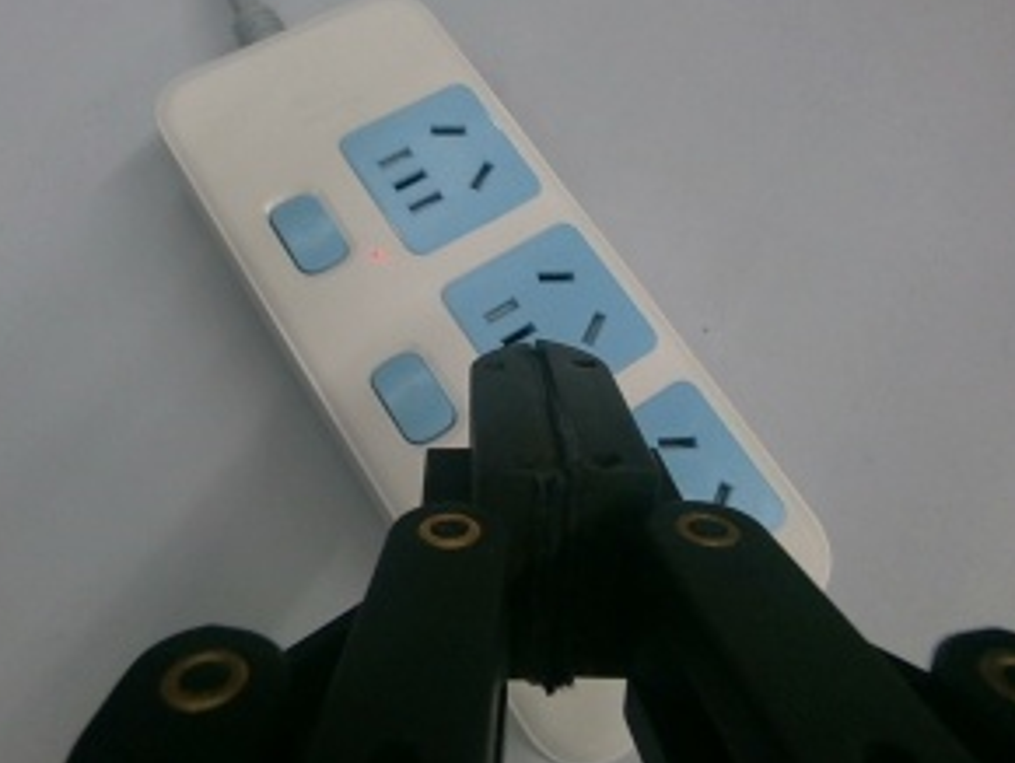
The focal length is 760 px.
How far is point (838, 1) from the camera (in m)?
0.23
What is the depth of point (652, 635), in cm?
7.2
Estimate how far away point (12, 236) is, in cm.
18.2
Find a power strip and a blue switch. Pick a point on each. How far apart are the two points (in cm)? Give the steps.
Power strip: at (418, 246), depth ≈ 15.9 cm
Blue switch: at (414, 397), depth ≈ 15.0 cm
Gap in the image plane ≈ 3.1 cm
Depth gap = 15.9 - 15.0 = 0.9 cm
Straight-line distance = √(gap in the image plane² + depth gap²) = √(3.1² + 0.9²) = 3.2 cm
